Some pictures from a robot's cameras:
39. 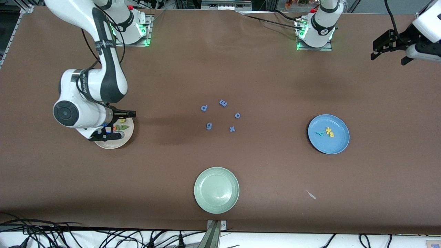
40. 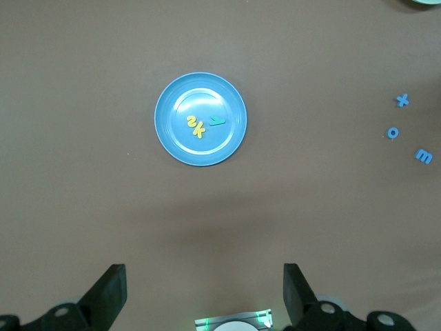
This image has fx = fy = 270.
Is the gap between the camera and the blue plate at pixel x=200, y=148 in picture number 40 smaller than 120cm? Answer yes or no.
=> yes
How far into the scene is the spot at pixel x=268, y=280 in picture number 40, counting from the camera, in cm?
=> Its depth is about 66.4cm.
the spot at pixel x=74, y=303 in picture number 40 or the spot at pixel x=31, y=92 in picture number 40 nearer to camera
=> I'd say the spot at pixel x=74, y=303 in picture number 40.
